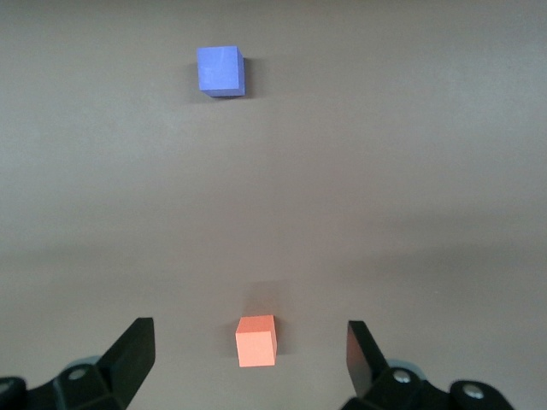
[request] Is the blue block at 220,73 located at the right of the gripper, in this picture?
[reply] no
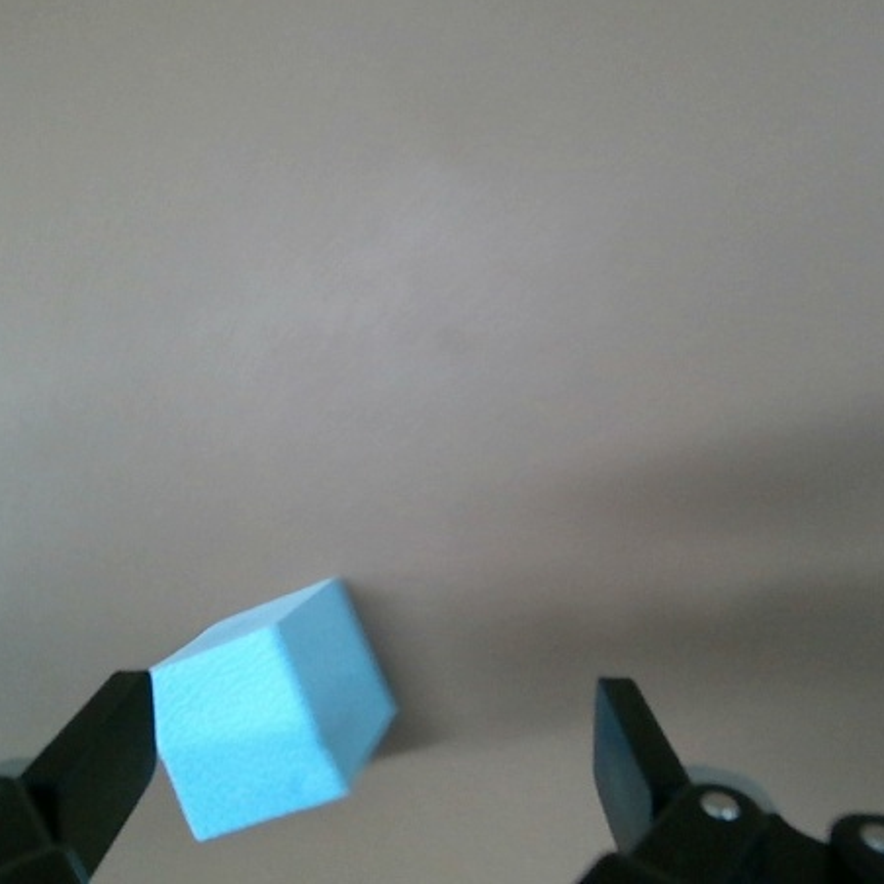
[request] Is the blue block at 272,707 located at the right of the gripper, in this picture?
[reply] no
